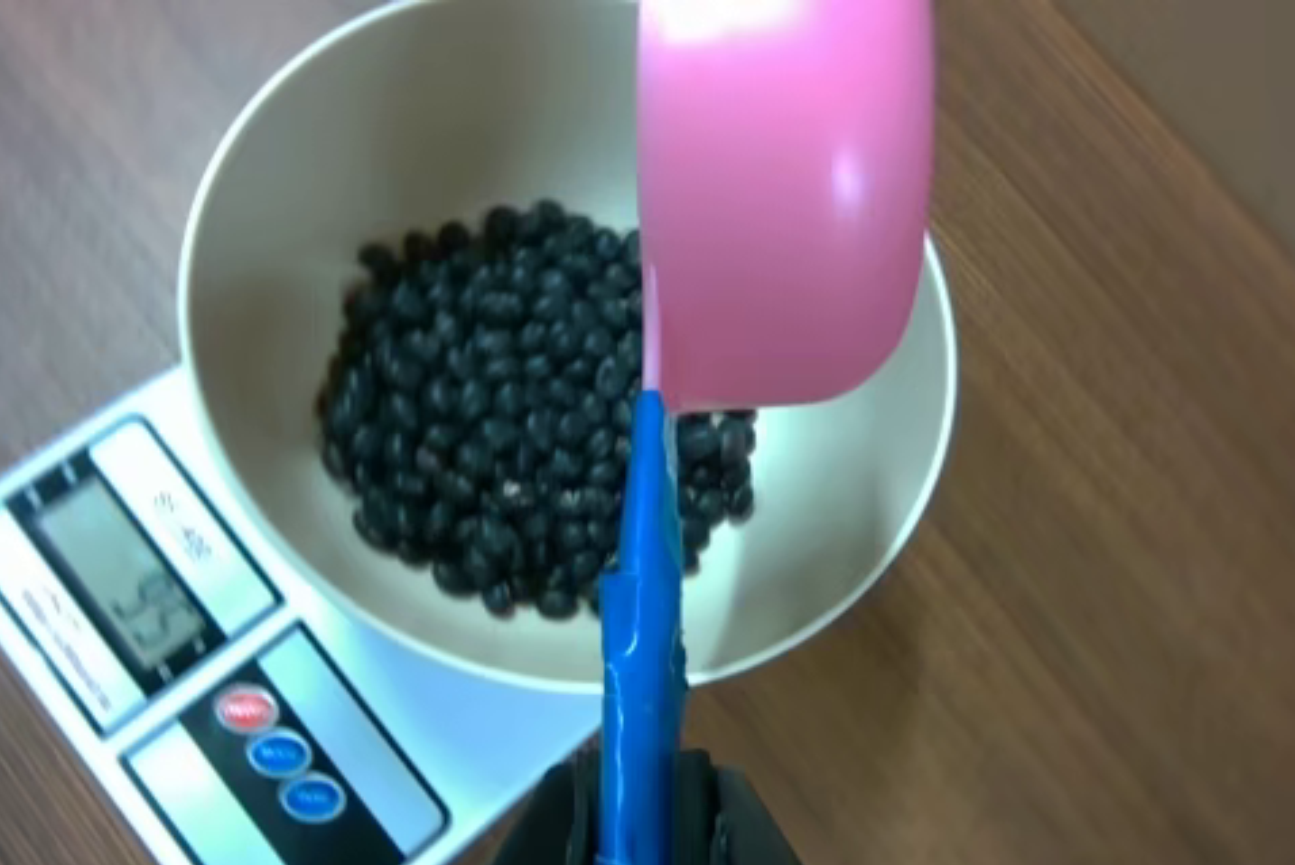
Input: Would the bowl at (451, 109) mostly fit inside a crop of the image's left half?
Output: yes
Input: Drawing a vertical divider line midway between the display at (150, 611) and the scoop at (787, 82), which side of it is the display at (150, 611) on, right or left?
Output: left
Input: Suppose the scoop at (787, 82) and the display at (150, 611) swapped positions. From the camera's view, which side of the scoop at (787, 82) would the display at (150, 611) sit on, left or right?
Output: right
